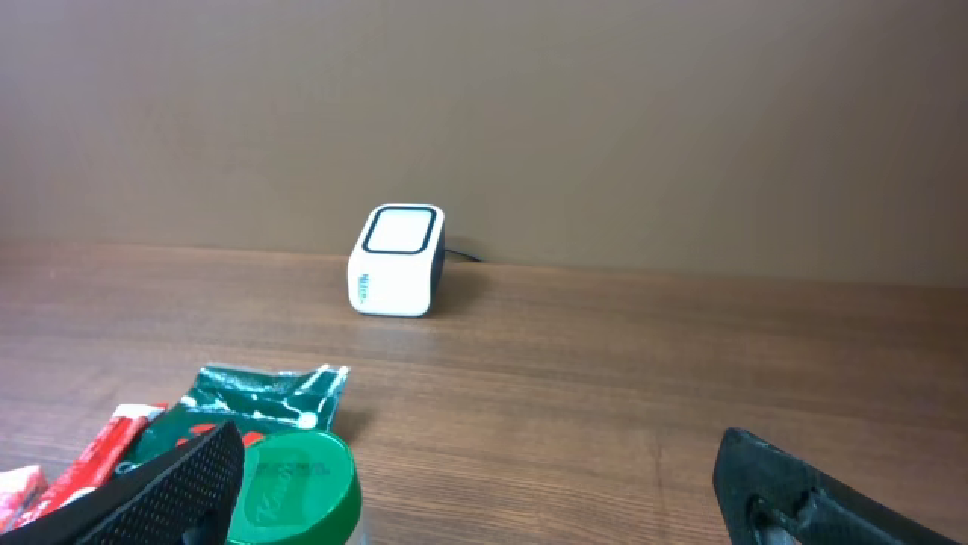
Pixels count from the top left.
What's the straight-line gap from fingertip to the packet located at (283,401)?
Answer: about 31 cm
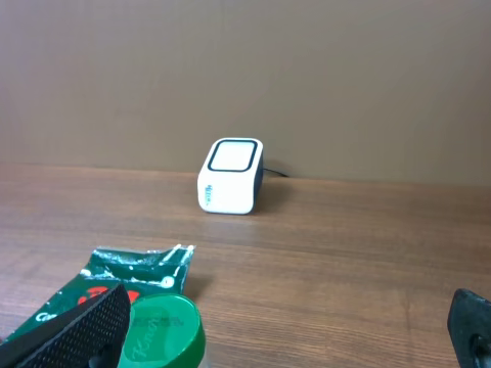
What's the straight-line gap from fingertip to the jar located at (166,337)?
Answer: about 10 cm
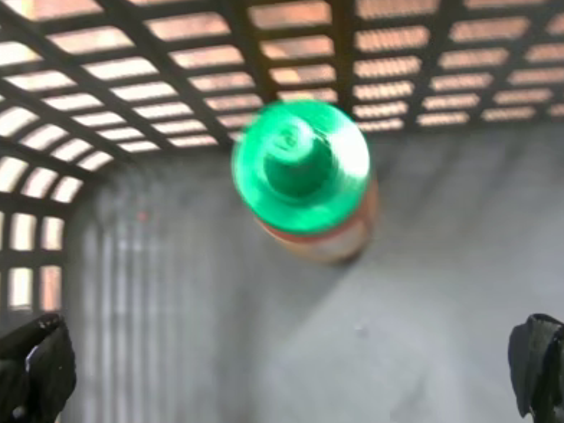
What's the straight-line gap from fingertip to the green lid located at (299,164)?
Answer: about 7 cm
